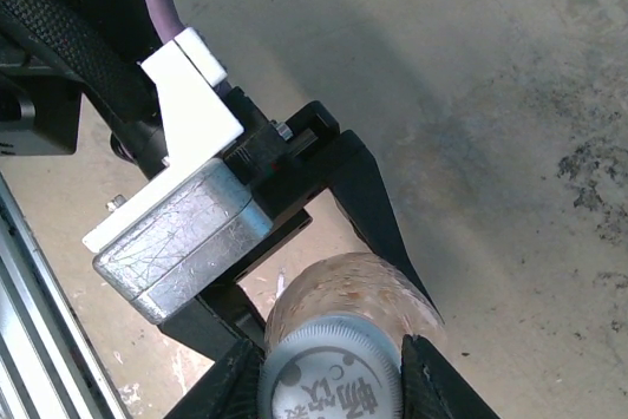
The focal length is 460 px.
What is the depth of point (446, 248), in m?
0.35
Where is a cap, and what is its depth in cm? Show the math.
Location: (329, 395)
Endpoints: (259, 398), (400, 398)
Apparent size = 400 - 259 = 141 px
Real size ≈ 2.8 cm
Depth = focal length · real size / apparent size = 460 · 2.8 / 141 = 9.1 cm
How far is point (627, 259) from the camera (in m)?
0.33
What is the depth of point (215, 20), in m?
0.42
